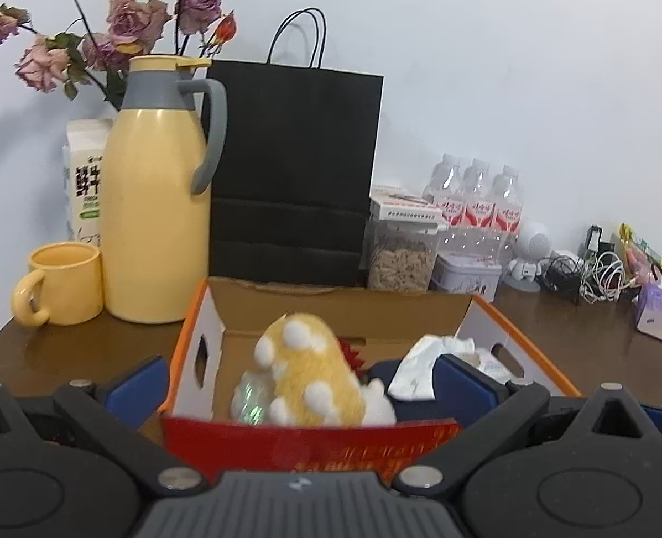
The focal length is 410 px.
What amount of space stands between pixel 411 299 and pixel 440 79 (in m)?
0.421

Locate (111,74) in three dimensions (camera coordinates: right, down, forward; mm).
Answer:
(-305, -274, 474)

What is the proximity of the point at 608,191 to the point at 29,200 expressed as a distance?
122.1 centimetres

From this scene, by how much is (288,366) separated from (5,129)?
73.1 centimetres

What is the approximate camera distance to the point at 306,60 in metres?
0.621

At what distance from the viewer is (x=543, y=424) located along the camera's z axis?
0.085 meters

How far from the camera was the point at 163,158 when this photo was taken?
1.339 ft

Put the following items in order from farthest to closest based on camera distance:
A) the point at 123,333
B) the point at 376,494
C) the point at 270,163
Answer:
the point at 270,163
the point at 123,333
the point at 376,494

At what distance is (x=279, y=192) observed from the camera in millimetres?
584

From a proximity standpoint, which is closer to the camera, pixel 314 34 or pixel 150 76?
pixel 150 76

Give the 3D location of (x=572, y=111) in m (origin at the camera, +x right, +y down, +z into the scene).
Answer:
(0.510, -0.319, 0.708)

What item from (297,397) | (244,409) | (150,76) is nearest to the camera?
(297,397)

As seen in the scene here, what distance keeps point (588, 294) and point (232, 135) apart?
29.47 inches

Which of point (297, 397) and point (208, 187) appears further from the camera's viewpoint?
point (208, 187)

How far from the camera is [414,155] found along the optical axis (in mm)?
704

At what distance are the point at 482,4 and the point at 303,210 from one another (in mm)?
519

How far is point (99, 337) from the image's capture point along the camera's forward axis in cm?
41.3

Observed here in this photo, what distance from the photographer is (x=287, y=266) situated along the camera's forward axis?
61.7cm

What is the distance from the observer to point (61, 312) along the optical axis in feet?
1.351

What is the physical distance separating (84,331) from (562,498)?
0.490m

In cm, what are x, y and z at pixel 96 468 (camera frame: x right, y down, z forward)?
(-3.9, 3.4, 5.5)

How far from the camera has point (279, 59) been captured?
2.016ft

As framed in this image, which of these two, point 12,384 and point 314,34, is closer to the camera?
point 12,384
